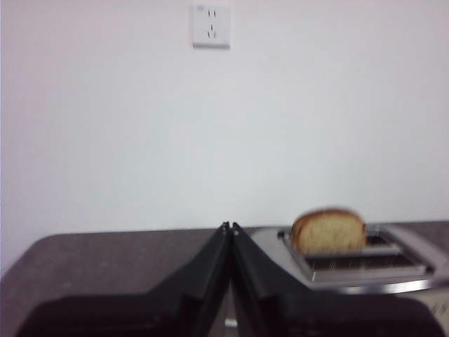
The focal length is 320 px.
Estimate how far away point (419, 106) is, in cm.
86.1
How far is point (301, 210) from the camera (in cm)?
90.8
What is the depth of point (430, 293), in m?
0.36
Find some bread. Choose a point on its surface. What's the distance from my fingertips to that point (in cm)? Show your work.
Where the fingertips would meet: pixel (229, 233), depth ≈ 13.3 cm
Bread: pixel (332, 229), depth ≈ 43.7 cm
Forward = object depth - fingertip depth = 43.7 - 13.3 = 30.4 cm
Right of the fingertips ≈ 14.1 cm
Down from the fingertips ≈ 5.7 cm
Total distance = √(forward² + right² + down²) = √(30.4² + 14.1² + 5.7²) = 34.0 cm
